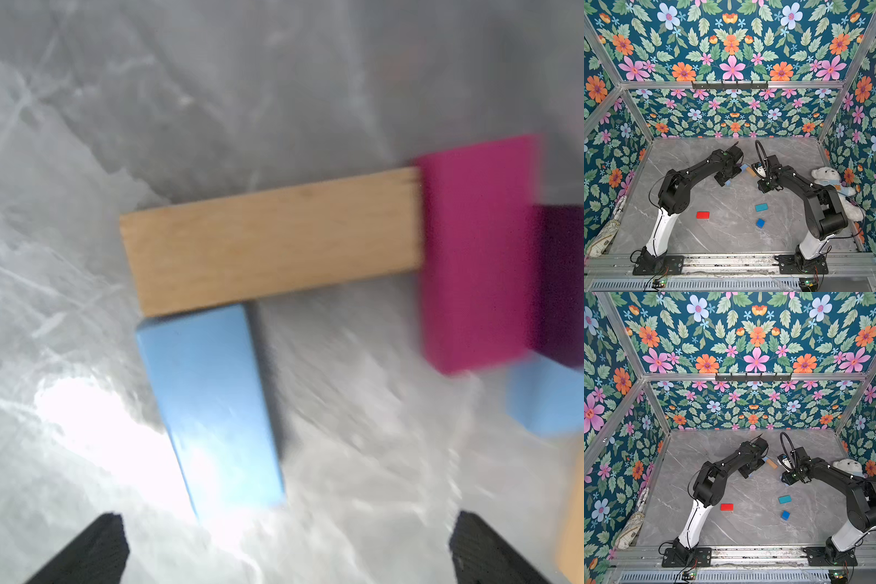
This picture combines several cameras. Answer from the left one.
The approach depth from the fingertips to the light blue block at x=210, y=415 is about 2 cm.
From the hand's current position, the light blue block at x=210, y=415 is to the left.
